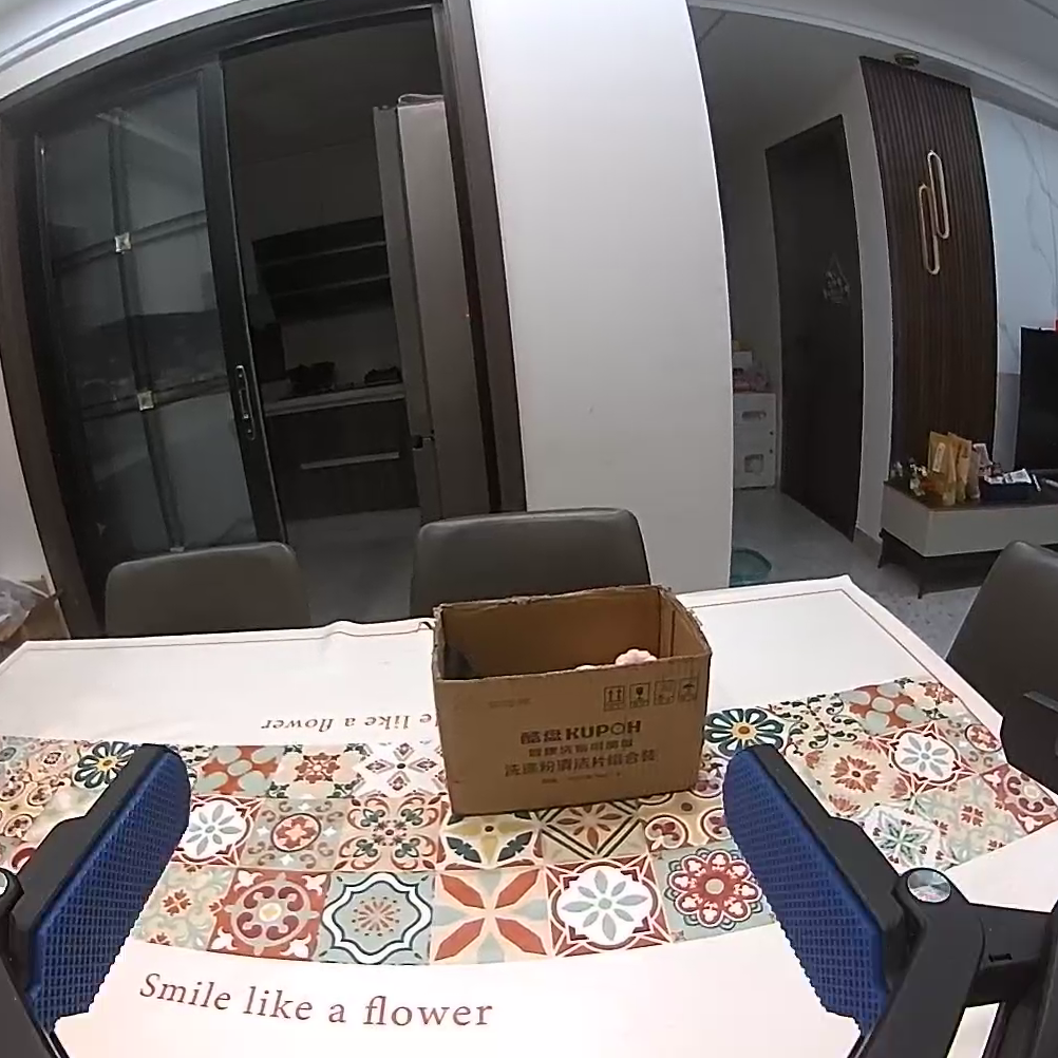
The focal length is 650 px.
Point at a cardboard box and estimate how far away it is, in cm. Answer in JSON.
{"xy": [536, 731], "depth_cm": 52.7}
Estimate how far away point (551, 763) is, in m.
0.540
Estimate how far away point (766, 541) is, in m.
2.940
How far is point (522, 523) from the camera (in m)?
1.017
